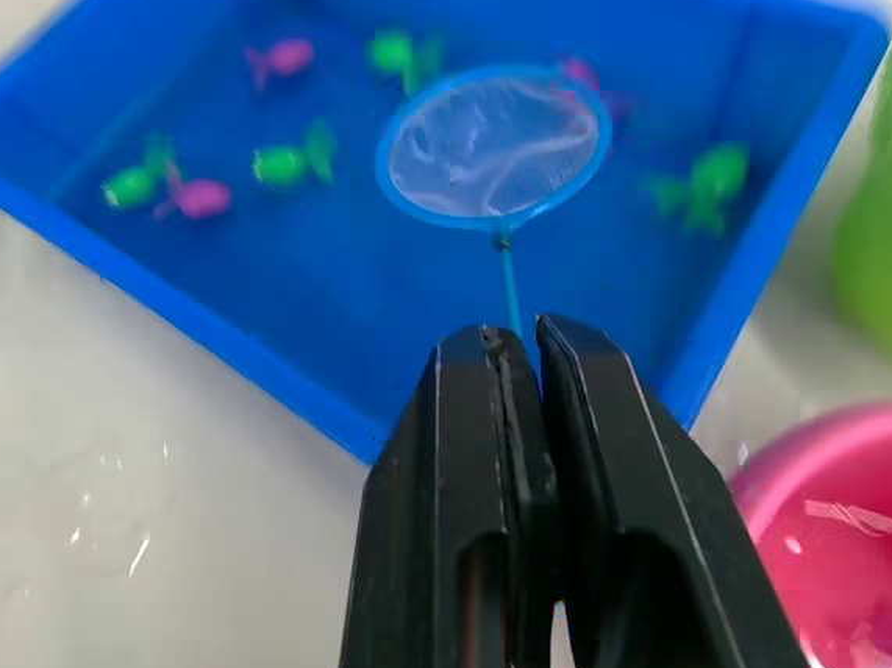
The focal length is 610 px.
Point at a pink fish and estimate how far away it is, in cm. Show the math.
Position in the image: (288, 56)
Opposite edges: (253, 69), (312, 49)
Apparent size = √((312 − 253)² + (69 − 49)²) = 62 px
Physical size ≈ 3.1 cm
Depth = focal length × physical size / apparent size = 610 × 3.1 / 62 = 30.5 cm
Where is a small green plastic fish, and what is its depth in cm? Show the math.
Position in the image: (716, 183)
Opposite edges: (694, 163), (725, 222)
Apparent size = √((725 − 694)² + (222 − 163)²) = 67 px
Physical size ≈ 2.5 cm
Depth = focal length × physical size / apparent size = 610 × 2.5 / 67 = 22.8 cm
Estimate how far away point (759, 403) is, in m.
0.207
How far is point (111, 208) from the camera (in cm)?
28.0
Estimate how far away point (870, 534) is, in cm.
17.4
